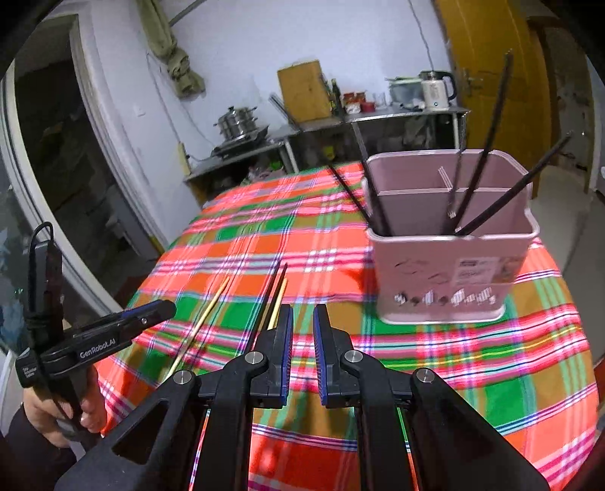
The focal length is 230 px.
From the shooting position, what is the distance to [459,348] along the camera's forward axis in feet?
0.549

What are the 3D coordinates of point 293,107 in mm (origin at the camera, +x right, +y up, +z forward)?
(-44, 1007, 1384)

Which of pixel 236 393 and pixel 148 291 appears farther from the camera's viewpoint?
pixel 148 291

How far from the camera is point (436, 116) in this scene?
118.2 cm

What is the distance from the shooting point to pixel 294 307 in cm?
27.4

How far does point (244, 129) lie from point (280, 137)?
294 millimetres

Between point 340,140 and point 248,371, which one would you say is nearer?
point 248,371

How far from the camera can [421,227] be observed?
0.185 m

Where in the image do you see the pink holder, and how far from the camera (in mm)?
[450,272], 155 mm

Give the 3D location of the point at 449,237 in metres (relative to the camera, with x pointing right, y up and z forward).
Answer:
(0.102, 0.011, 0.136)

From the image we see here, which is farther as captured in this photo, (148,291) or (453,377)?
(148,291)

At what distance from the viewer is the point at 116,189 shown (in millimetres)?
1389

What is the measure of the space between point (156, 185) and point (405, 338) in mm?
1444

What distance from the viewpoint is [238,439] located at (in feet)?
0.141

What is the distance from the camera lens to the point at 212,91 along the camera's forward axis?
1.356 m

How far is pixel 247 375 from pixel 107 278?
10.094 ft

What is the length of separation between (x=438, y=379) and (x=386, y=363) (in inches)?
5.65

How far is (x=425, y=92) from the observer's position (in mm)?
891
